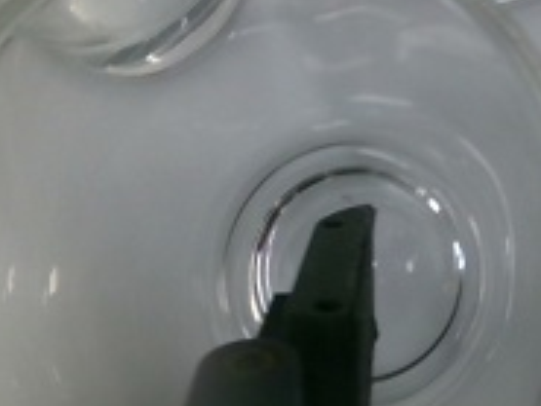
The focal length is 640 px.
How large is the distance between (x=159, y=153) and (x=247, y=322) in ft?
0.16

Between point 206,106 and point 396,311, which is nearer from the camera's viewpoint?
point 396,311

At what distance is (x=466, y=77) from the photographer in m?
0.15

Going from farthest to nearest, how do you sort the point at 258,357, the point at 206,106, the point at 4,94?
the point at 4,94, the point at 206,106, the point at 258,357

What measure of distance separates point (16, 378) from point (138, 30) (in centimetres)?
9.3

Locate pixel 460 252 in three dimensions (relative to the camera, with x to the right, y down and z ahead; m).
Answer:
(0.043, 0.011, 0.137)

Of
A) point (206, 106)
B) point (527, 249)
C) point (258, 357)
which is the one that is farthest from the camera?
point (206, 106)

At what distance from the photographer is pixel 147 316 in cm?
16.3

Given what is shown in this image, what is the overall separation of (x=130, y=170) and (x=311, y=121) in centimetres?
4.8

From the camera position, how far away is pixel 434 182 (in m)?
0.14

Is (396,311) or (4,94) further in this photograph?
(4,94)

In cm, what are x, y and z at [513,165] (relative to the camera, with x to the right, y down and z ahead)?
(5.3, -0.8, 13.2)

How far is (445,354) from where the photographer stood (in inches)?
5.21

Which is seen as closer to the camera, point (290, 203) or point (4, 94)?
point (290, 203)

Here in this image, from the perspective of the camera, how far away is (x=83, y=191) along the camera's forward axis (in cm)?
17.6

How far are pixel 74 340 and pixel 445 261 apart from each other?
93mm

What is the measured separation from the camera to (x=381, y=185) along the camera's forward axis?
0.15 m

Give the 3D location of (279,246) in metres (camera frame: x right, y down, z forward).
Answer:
(0.003, 0.011, 0.155)

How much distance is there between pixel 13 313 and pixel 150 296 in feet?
0.12

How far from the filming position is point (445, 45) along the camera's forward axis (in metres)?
0.15

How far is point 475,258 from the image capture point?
0.13 metres

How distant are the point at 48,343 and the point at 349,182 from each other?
0.277 feet

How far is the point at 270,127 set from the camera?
0.533 ft
